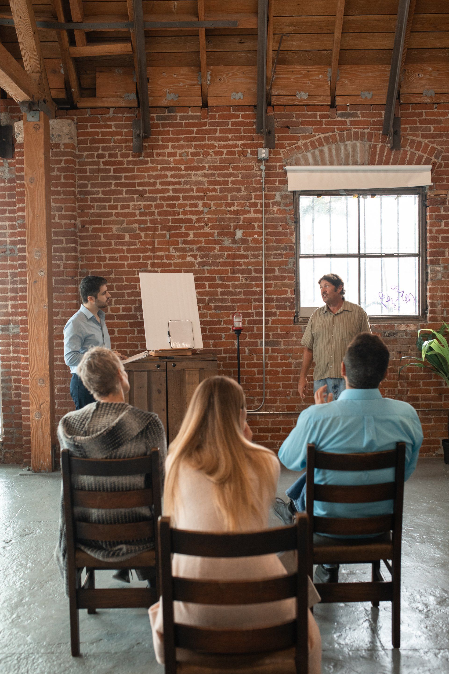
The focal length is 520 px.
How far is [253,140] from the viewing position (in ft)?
17.2

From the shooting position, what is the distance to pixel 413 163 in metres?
5.24

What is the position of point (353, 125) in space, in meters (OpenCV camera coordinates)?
(1.30, -2.14, 5.25)

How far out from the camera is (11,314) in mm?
5297

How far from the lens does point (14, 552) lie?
128 inches

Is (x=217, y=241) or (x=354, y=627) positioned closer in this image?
(x=354, y=627)

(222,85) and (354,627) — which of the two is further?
(222,85)

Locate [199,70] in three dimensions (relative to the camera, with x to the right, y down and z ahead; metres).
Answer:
(-0.25, -2.67, 5.19)

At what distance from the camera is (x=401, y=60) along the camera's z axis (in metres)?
4.89

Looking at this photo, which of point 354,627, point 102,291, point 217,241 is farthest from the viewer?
point 217,241

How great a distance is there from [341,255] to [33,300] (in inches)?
121

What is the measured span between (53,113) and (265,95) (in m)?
2.10

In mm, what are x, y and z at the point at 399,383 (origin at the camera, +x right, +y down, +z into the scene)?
(1801, 475, 5324)

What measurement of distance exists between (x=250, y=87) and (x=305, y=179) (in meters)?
1.07

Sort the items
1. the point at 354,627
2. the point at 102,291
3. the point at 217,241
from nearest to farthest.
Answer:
the point at 354,627 → the point at 102,291 → the point at 217,241

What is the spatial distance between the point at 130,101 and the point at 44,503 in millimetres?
3859

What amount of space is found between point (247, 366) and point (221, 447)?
3755mm

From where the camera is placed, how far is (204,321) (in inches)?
210

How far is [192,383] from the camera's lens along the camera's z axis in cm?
486

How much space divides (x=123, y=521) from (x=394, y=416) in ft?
4.12

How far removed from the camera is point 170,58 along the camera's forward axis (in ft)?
16.9

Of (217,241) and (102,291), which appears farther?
(217,241)

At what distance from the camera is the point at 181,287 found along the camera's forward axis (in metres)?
5.05
